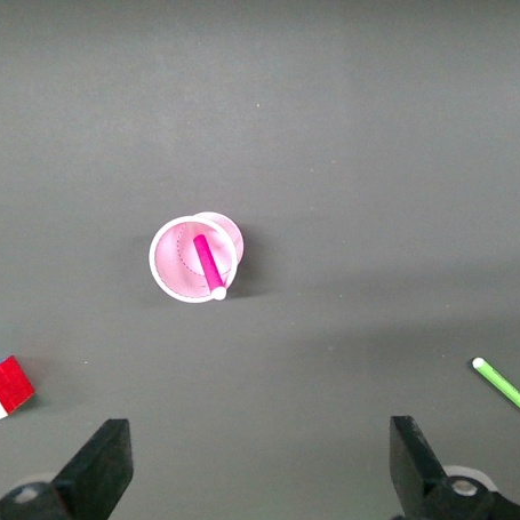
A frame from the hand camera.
The lateral shift required before the jaws line up with the cup at (167,271) is 12.5 centimetres to the left.
In the wrist camera image, pointing straight at the marker at (208,263) requires the gripper to move up.
The cup at (167,271) has a depth from the camera of 48.4 centimetres.
For the fingertips to be even with the marker at (208,263), the arm must advance 30.1 centimetres.
The left-right offset of the marker at (208,263) with respect to the end effector is 7.5 centimetres to the left.
In the tool frame, the up-or-down offset from the tool line to the cup at (167,271) is 4.2 centimetres up.
